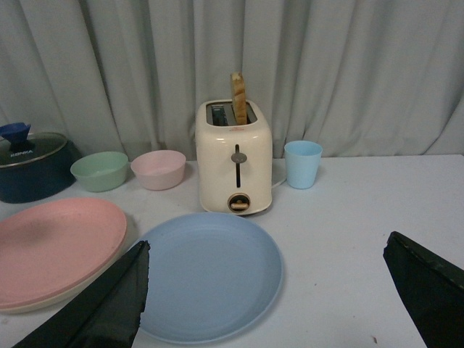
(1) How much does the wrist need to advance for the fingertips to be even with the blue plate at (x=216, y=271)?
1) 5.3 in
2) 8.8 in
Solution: 2) 8.8 in
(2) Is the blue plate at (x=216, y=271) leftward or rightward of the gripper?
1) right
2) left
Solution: 2) left
